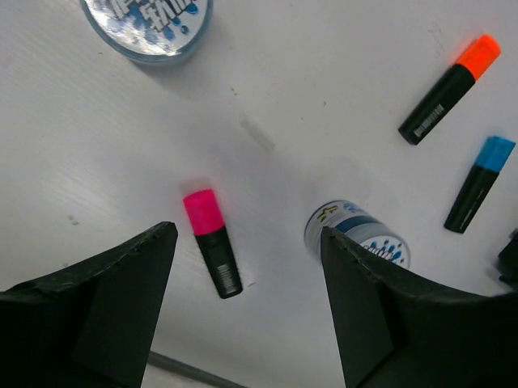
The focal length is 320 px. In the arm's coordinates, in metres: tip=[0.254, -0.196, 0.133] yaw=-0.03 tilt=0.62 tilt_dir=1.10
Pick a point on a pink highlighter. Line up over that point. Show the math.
Pink highlighter: pixel (202, 206)
Spot straight below the gripper: (208, 171)
Offset right in the image ≈ -0.007 m
Offset up in the image ≈ -0.024 m
Image right, in the arm's axes = (cos(yaw), sin(yaw)) = (cos(-0.03), sin(-0.03)) = (1.000, -0.030)
Image up, in the arm's axes = (-sin(yaw), cos(yaw)) = (0.030, 1.000)
Move = offset right × image right + offset up × image up = -0.007 × (1.000, -0.030) + (-0.024) × (0.030, 1.000) = (-0.008, -0.024) m
New position = tip + move = (0.254, -0.196) + (-0.008, -0.024) = (0.246, -0.220) m
Distance to move = √((-0.008)² + (-0.024)²) = 0.025 m
Lined up already (within 0.02 m)? 0.025 ≥ 0.02, so no
